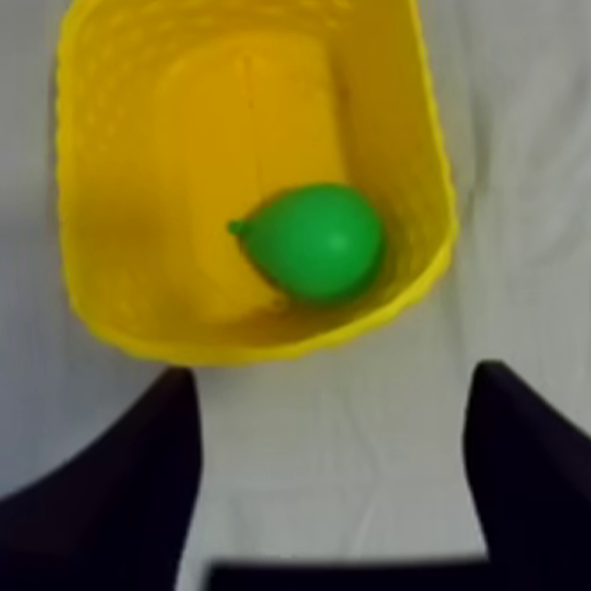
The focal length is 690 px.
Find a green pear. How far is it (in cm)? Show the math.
Pixel: (315, 244)
Opposite edges: (265, 276), (376, 213)
Apparent span = √((376 - 265)² + (276 - 213)²) = 128 px
Real span ≈ 7.3 cm
Depth = focal length · real span / apparent span = 690 · 7.3 / 128 = 39.4 cm
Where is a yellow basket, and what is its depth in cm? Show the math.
Pixel: (110, 100)
Opposite edges: (58, 158), (440, 127)
Apparent span = √((440 - 58)² + (158 - 127)²) = 383 px
Real span ≈ 19.1 cm
Depth = focal length · real span / apparent span = 690 · 19.1 / 383 = 34.4 cm
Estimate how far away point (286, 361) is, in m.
0.42
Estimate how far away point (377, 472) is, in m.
0.41
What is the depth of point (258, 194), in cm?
43.6
